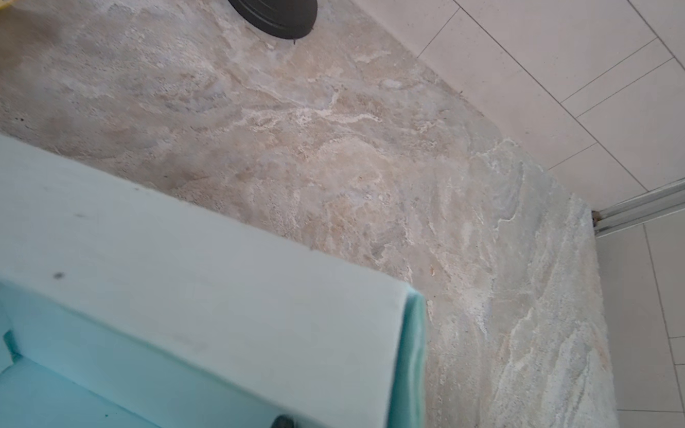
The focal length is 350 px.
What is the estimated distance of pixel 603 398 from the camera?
46.9 cm

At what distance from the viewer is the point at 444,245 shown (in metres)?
0.413

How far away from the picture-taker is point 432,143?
47.6 centimetres

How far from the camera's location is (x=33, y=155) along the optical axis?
0.330 ft

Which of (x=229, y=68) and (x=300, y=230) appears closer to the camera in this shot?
(x=300, y=230)

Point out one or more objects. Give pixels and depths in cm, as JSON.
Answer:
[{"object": "blue paper box", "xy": [171, 278], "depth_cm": 8.1}]

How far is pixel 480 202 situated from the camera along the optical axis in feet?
1.589

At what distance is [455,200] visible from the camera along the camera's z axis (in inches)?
17.95

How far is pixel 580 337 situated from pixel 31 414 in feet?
1.936

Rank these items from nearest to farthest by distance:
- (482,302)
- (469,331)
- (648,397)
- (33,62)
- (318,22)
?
(33,62) → (469,331) → (482,302) → (318,22) → (648,397)

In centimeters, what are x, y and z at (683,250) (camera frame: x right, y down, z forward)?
(53.8, 5.5, 57.4)

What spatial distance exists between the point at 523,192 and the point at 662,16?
0.244 m

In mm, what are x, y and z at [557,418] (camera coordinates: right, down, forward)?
(250, 225, 404)

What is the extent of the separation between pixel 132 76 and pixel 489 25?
1.526 feet

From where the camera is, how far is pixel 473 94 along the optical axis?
585 millimetres

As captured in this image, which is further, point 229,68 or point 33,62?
point 229,68

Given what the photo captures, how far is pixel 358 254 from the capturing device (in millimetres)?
341

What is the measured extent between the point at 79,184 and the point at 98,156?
186 mm
